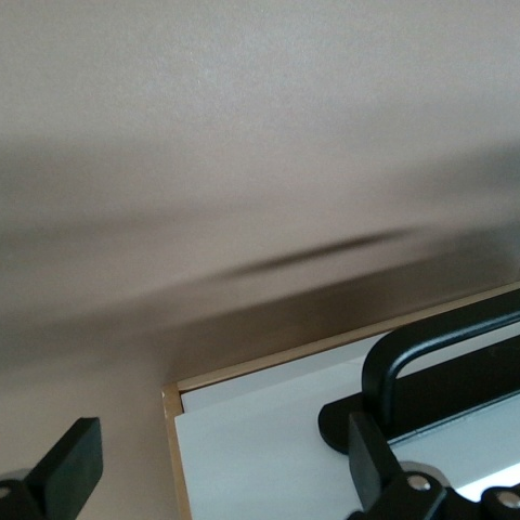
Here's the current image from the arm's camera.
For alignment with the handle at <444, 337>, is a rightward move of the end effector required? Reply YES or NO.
YES.
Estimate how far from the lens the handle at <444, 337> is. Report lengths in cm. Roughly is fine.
18 cm.
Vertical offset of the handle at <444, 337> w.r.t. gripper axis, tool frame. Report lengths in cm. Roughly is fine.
3 cm up.
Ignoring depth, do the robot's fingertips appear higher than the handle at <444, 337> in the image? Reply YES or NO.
NO.
